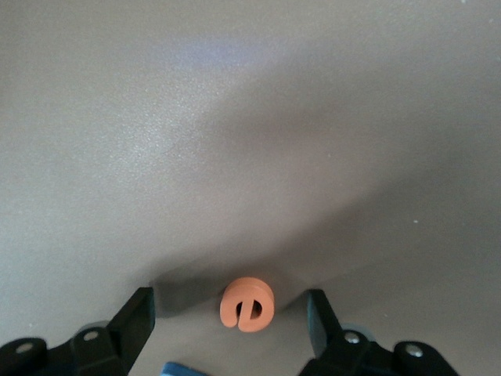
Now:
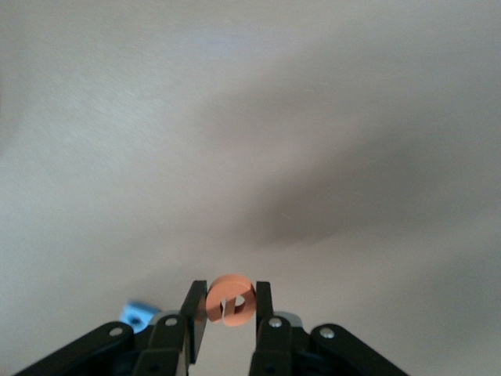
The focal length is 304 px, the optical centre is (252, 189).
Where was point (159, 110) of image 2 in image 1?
[213, 56]
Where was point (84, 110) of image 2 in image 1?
[101, 65]
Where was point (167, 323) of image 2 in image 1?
on the gripper
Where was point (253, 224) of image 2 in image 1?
[364, 239]
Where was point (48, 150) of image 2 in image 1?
[48, 132]
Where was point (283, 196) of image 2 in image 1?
[416, 190]
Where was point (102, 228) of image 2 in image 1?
[127, 251]
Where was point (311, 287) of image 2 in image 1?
[461, 345]
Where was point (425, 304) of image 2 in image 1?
out of view
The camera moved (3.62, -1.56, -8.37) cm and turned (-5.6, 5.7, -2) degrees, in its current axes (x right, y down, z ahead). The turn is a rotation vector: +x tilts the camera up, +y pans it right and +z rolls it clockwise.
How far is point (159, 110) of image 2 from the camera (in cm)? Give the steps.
Same point in image 1: (213, 56)
Lens distortion: small
Corrected for the turn = (213, 56) rotated by (5.6, -5.7, 2) degrees = (185, 14)
Parallax in y = 14 - 110 = -96 px
Pixels from centre = 14 - 189 = -175 px
Depth = (focal length * move down - pixels from centre * move ahead) / parallax = (304 * (-1.56) - (-175) * (-8.37)) / (-96) = (-474.24 - 1464.75) / (-96) = -1938.99 / (-96) = 20.2 cm
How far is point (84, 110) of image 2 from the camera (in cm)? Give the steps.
Same point in image 1: (101, 65)
Lens distortion: small
Corrected for the turn = (101, 65) rotated by (5.6, -5.7, 2) degrees = (58, 14)
Parallax in y = 14 - 110 = -96 px
Pixels from centre = 14 - 189 = -175 px
Depth = (focal length * move down - pixels from centre * move ahead) / parallax = (304 * (-1.56) - (-175) * (-8.37)) / (-96) = (-474.24 - 1464.75) / (-96) = -1938.99 / (-96) = 20.2 cm
